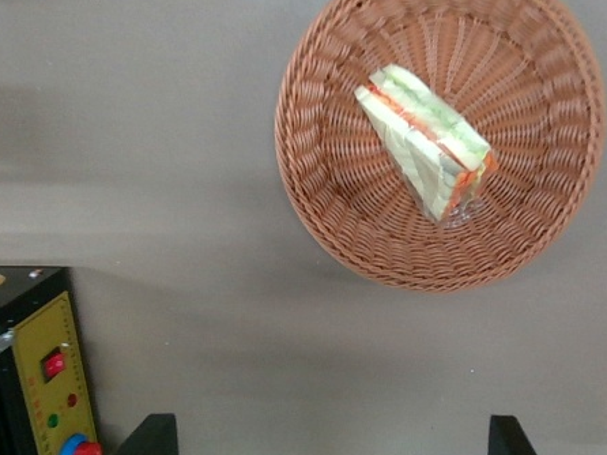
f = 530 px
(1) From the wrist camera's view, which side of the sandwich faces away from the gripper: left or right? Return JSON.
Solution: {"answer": "right"}
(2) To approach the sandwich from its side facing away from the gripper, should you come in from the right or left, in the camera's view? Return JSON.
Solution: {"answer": "right"}
